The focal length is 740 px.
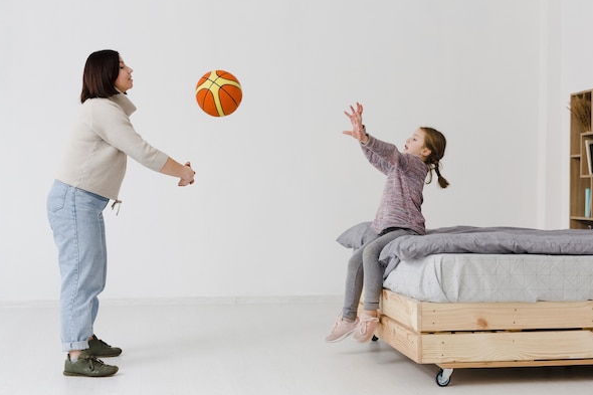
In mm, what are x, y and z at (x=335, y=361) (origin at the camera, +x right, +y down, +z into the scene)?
(150, 633, 2846)

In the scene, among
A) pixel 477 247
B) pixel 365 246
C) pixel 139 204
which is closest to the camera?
pixel 477 247

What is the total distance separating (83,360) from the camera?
8.52 ft

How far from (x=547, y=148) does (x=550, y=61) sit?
1.96 feet

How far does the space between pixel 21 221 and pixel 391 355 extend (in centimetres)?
253

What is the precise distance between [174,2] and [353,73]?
123 centimetres

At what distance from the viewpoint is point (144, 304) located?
14.7ft

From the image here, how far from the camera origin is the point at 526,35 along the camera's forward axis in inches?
201

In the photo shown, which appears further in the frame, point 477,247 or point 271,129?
point 271,129

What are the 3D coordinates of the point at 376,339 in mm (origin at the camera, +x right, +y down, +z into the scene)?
(353, 626, 3248)

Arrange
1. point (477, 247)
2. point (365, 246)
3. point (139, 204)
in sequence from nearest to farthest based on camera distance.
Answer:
point (477, 247) < point (365, 246) < point (139, 204)

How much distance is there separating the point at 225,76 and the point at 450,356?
4.79 ft

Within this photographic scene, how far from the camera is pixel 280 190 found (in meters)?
4.72

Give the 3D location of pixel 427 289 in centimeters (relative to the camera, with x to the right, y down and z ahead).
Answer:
(43, 30, 241)

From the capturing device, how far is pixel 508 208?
5.03 metres

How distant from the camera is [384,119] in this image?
4864 mm

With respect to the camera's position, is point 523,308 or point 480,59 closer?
point 523,308

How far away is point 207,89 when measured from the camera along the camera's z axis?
3.02m

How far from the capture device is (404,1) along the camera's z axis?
490cm

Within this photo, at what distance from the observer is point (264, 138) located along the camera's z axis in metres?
4.70

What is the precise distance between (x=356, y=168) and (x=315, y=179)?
0.28m

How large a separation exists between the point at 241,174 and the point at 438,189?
132 cm

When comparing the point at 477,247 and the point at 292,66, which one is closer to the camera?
the point at 477,247
